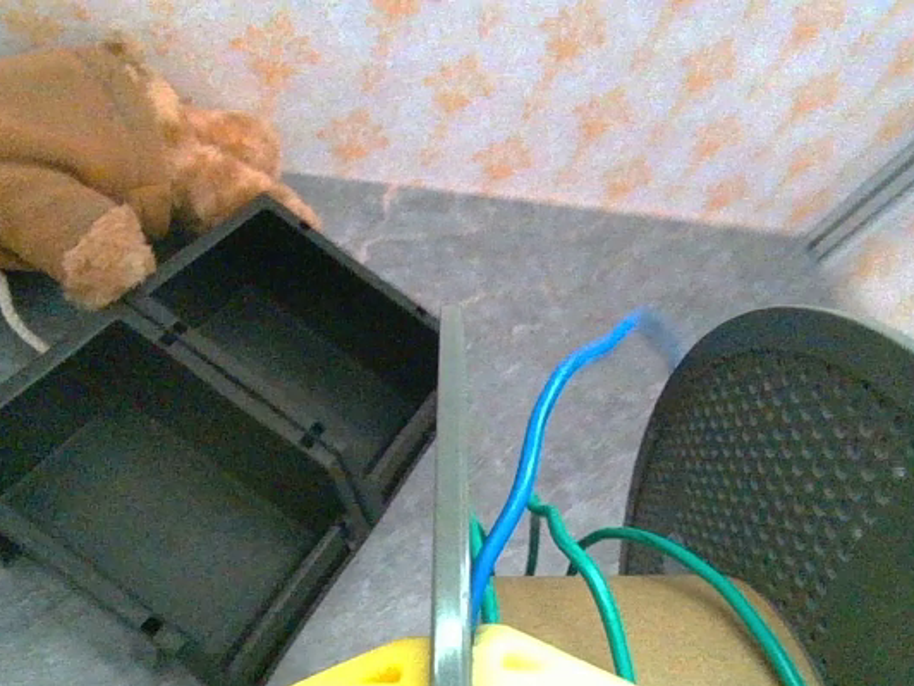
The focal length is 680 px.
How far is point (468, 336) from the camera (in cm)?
53.7
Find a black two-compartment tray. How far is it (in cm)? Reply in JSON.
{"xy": [342, 516], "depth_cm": 37.3}
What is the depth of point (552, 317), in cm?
58.6
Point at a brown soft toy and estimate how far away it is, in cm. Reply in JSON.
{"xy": [52, 155], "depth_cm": 34.3}
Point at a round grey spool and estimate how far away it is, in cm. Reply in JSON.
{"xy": [806, 483], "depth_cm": 17.7}
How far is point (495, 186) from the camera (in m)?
0.63
